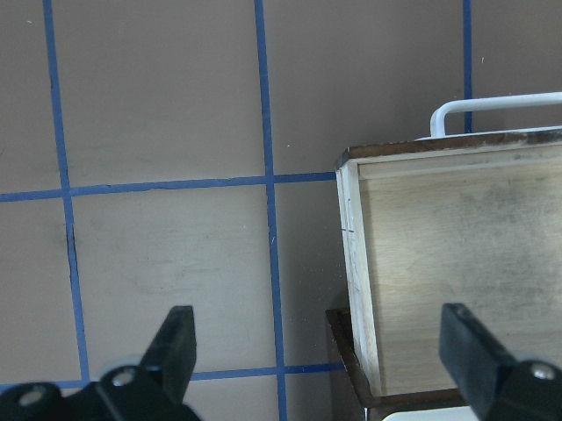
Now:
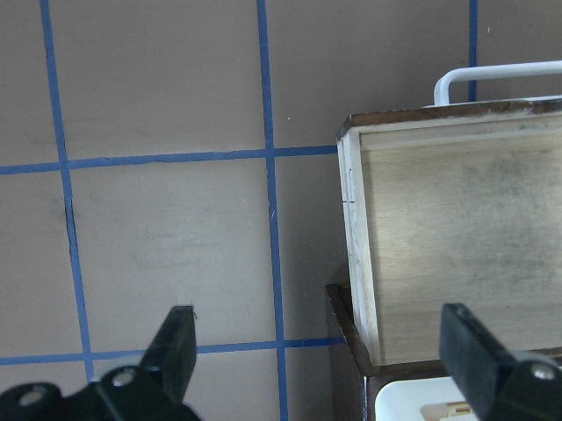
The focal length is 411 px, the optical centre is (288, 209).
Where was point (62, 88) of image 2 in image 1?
[66, 117]
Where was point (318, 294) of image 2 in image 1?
[318, 319]
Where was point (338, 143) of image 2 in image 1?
[337, 172]
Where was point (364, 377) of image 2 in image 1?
[365, 408]
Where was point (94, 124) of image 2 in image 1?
[96, 152]
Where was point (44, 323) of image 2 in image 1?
[43, 350]
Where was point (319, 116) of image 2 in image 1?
[318, 143]
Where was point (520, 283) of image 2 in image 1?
[519, 310]
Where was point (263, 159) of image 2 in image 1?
[263, 185]
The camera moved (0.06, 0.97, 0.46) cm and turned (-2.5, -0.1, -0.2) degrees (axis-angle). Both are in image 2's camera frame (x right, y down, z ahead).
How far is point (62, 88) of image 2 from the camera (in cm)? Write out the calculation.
Match in image 1: (66, 117)
Lens distortion: small
Without the rotation = (66, 117) rotated by (2.5, 0.1, 0.2) degrees = (65, 97)
Parallax in y = 97 - 88 = 9 px, too small to triangulate
Depth by eye ~ 46.2 cm
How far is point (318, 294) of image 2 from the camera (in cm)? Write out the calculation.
Match in image 1: (318, 319)
Lens distortion: small
Without the rotation = (318, 319) rotated by (2.5, 0.1, 0.2) degrees = (318, 300)
Parallax in y = 300 - 294 = 6 px, too small to triangulate
Depth by eye ~ 50.2 cm
